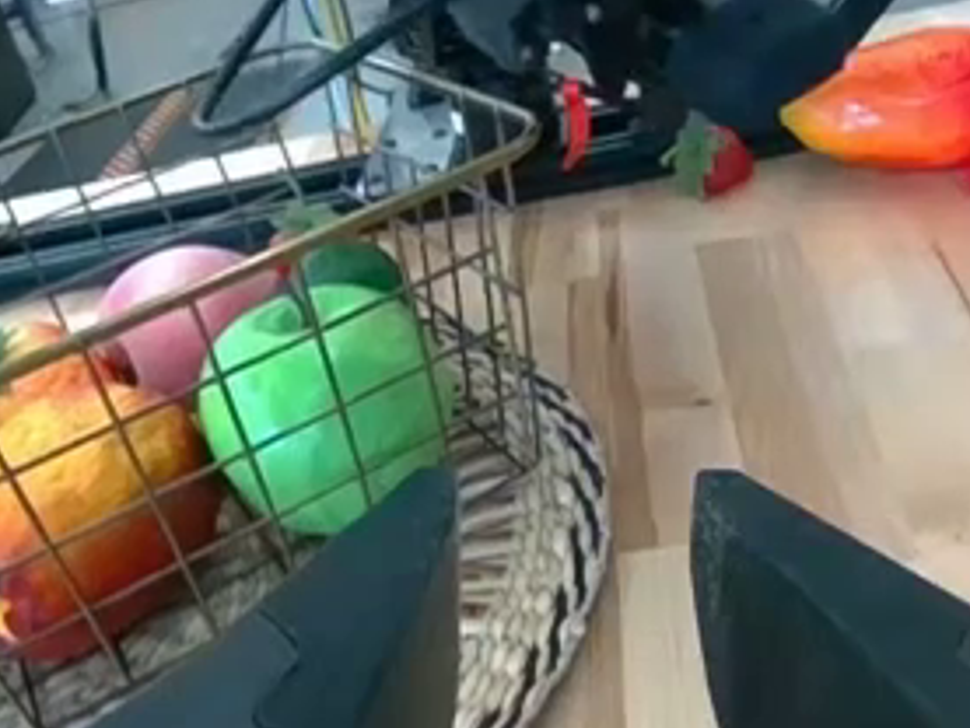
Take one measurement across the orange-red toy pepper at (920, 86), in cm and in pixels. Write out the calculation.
Physical span ≈ 6.1 cm
Edges: (920, 33), (920, 166)
Apparent span = 166 − 33 = 133 px
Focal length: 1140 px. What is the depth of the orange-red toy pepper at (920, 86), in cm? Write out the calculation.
Distance from the camera = focal length × physical span / apparent span = 1140 × 6.1 / 133 = 52.3 cm
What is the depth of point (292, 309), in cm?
37.3
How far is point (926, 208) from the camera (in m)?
0.497
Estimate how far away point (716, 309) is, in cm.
46.8
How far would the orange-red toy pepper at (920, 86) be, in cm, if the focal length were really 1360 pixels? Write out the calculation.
Distance from the camera = focal length × physical span / apparent span = 1360 × 6.1 / 133 = 62.4 cm
